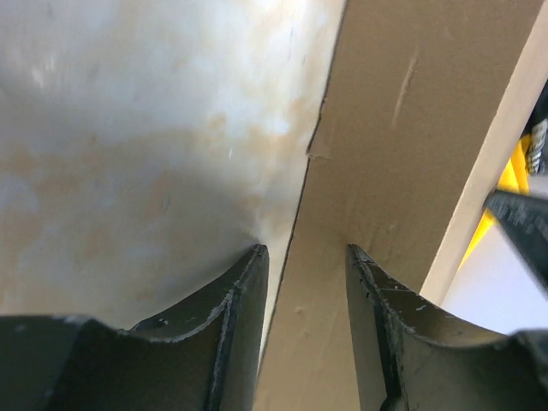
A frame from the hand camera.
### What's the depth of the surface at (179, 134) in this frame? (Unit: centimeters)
9.7

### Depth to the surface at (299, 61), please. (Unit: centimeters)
12.2

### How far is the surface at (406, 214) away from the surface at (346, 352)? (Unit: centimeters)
6.6

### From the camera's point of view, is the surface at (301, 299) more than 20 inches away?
no

